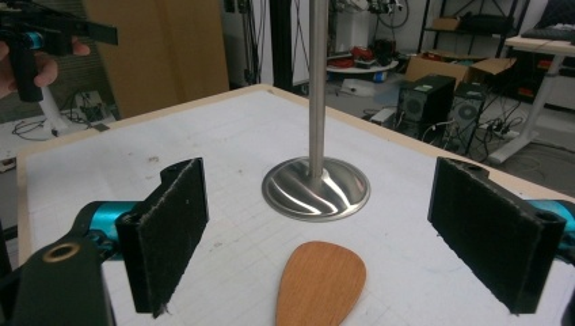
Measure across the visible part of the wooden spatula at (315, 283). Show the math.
Real size: about 7.5 cm
Endpoints: (281, 283), (364, 283)
Size in pixels = 364 - 281 = 83 px
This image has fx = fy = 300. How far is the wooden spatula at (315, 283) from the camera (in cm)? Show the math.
Depth = focal length * real size / size in pixels = 300 * 7.5 / 83 = 27.1 cm
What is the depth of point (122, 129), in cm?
59.4
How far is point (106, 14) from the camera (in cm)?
163.1
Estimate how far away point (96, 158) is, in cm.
50.0
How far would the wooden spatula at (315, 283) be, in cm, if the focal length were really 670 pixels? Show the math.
Depth = focal length * real size / size in pixels = 670 * 7.5 / 83 = 60.5 cm
